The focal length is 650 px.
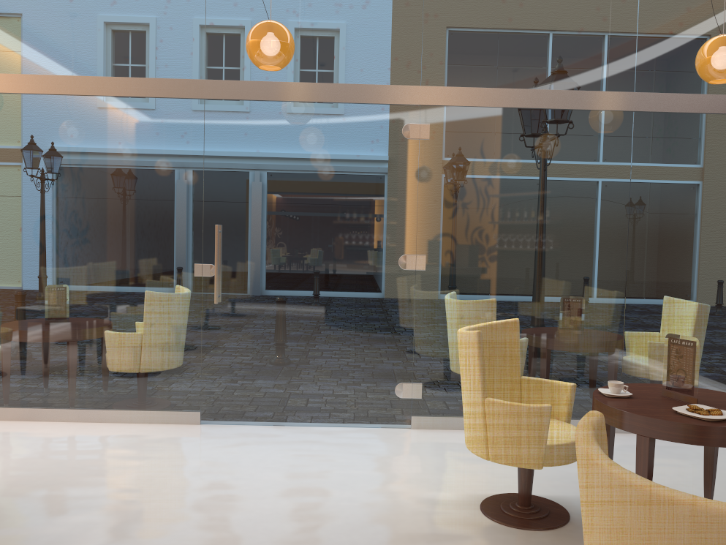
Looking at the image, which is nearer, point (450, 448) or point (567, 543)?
point (567, 543)

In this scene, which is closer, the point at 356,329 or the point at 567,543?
the point at 567,543

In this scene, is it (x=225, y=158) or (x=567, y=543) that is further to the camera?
(x=225, y=158)

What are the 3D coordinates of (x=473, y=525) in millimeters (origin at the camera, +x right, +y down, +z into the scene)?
(571, 1309, 3349)

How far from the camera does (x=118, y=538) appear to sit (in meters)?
3.11

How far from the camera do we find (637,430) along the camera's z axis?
302 cm

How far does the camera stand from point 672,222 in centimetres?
500

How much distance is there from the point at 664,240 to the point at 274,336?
311cm

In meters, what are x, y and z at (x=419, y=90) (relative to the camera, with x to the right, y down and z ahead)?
(0.43, -1.38, 4.92)

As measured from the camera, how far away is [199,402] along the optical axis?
16.5 feet

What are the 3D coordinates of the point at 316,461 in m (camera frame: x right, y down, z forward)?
(-0.31, 1.24, 4.27)

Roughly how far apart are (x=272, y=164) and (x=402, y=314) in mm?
1518

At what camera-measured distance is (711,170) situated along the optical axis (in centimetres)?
499

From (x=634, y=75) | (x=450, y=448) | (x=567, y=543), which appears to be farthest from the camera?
(x=634, y=75)

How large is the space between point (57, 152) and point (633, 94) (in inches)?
173

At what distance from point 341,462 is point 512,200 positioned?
2333mm

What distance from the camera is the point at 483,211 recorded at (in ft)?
16.4

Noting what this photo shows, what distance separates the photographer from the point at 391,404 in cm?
505

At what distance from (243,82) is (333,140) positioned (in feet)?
2.63

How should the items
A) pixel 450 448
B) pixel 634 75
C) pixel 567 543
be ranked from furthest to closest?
pixel 634 75 → pixel 450 448 → pixel 567 543

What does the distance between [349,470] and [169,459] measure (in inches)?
46.9

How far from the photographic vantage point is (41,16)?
4882 millimetres

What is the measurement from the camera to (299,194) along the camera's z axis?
4.96 meters
